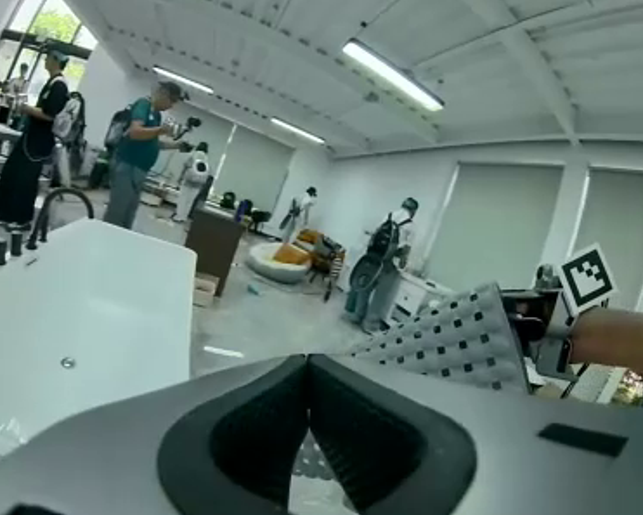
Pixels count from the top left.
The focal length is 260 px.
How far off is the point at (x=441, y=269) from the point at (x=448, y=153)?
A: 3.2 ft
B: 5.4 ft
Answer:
B
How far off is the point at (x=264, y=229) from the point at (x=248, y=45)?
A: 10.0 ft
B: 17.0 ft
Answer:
A
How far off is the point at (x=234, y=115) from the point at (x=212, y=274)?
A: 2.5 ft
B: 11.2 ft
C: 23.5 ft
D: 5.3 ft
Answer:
B
